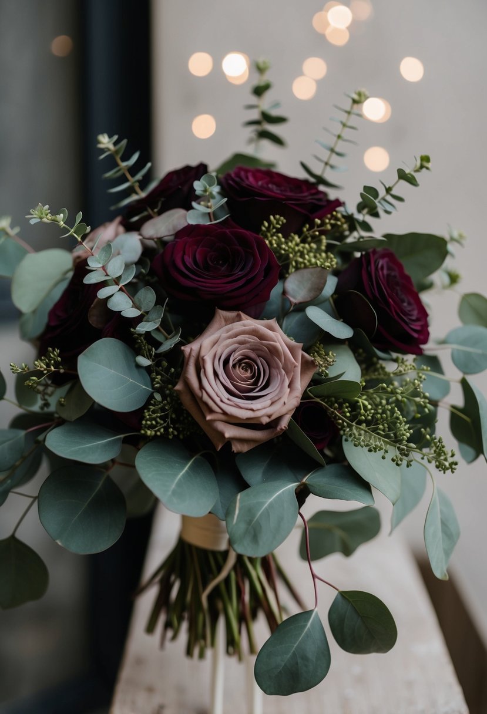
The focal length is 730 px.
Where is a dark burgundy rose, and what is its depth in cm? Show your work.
Location: (218, 267)
Endpoints: (155, 258), (278, 275)
Size in pixels = √((278 - 155)² + (275 - 258)²) = 124 px
Actual size ≈ 8.3 cm
Distance = focal length × actual size / size in pixels = 730 × 8.3 / 124 = 48.9 cm
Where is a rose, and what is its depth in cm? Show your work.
Location: (244, 380)
Endpoints: (219, 448), (258, 320)
Size in pixels = √((258 - 219)² + (448 - 320)²) = 134 px
Actual size ≈ 8.6 cm
Distance = focal length × actual size / size in pixels = 730 × 8.6 / 134 = 46.9 cm
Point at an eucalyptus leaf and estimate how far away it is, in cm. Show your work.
Location: (81, 509)
Endpoints: (49, 475), (114, 542)
Size in pixels = √((114 - 49)² + (542 - 475)²) = 93 px
Actual size ≈ 6.4 cm
Distance = focal length × actual size / size in pixels = 730 × 6.4 / 93 = 50.2 cm
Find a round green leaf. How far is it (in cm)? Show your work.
Location: (440, 532)
Endpoints: (440, 489), (440, 579)
Size in pixels = 579 - 489 = 90 px
Actual size ≈ 6.3 cm
Distance = focal length × actual size / size in pixels = 730 × 6.3 / 90 = 51.1 cm
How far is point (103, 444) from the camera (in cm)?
48.9
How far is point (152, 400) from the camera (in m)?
0.49
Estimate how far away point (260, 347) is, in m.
0.47
